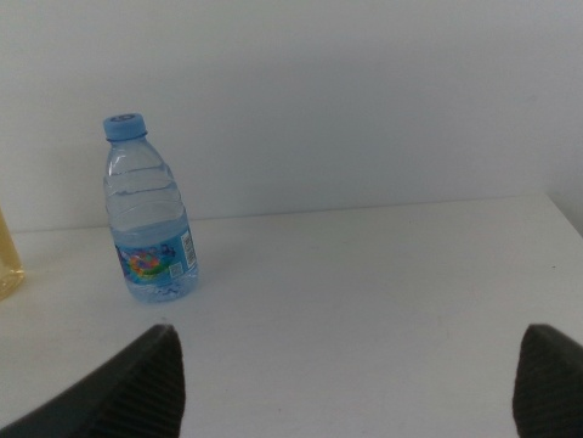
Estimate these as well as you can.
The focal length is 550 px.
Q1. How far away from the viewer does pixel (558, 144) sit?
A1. 0.606 m

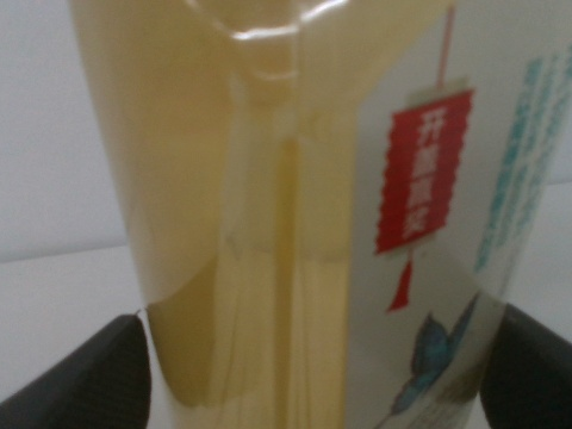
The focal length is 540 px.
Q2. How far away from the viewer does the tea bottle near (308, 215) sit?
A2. 0.136 m

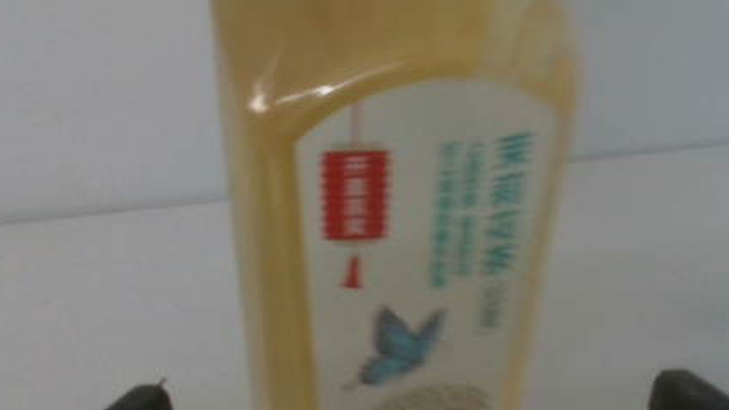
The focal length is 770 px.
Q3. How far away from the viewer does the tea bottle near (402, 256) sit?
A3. 0.133 m

